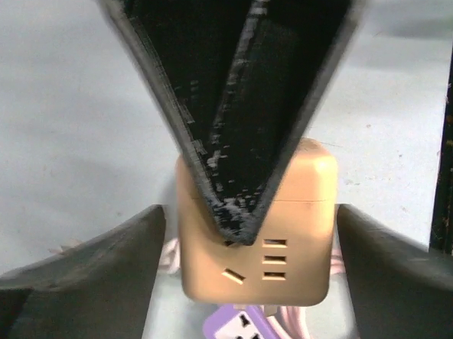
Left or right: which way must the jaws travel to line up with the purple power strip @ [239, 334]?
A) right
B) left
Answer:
B) left
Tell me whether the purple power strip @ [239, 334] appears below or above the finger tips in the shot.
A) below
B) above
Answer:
A) below
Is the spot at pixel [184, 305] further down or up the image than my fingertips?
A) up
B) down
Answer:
B) down
